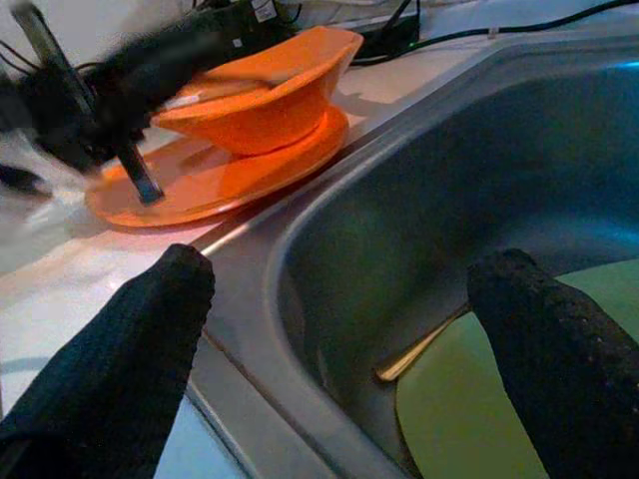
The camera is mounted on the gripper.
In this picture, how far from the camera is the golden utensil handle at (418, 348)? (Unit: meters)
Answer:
Around 0.336 meters.
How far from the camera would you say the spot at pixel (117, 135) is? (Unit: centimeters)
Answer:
Around 27.4 centimeters.
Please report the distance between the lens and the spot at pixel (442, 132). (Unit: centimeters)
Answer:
Around 32.5 centimeters.
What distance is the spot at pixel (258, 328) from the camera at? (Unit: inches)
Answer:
Around 7.0 inches.
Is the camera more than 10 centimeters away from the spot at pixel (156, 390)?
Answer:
No.
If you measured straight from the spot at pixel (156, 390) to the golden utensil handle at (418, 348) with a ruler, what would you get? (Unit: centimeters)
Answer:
Around 29.5 centimeters.
